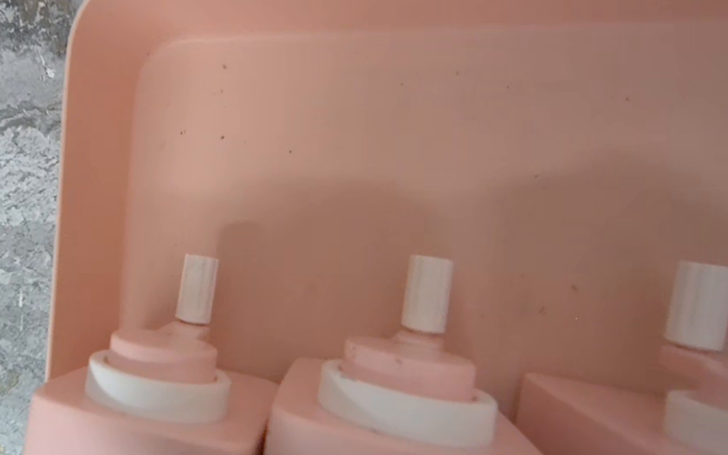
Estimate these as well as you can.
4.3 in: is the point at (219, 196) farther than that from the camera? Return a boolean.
True
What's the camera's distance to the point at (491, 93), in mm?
Its depth is about 200 mm.
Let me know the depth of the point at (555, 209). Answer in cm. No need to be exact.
Close to 20 cm.
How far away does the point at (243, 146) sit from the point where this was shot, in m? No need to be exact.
Around 0.19 m.
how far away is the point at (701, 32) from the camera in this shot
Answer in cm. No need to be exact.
The camera is 20 cm from the point at (701, 32).
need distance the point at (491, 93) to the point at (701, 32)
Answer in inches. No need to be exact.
Best guess: 2 in.
